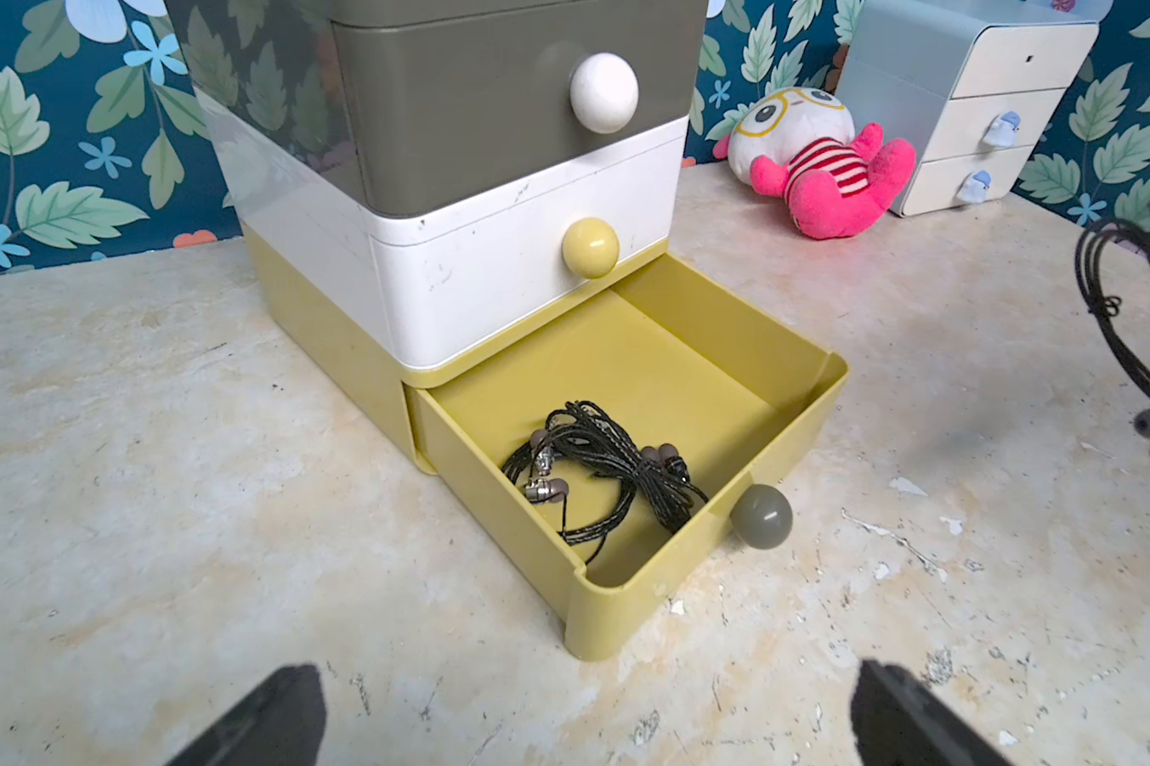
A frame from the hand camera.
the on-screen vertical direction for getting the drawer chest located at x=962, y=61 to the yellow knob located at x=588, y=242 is down
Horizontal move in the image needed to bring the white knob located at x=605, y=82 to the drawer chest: right.
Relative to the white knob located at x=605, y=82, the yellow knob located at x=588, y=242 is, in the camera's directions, 0 in left, 2 in down and 2 in forward.
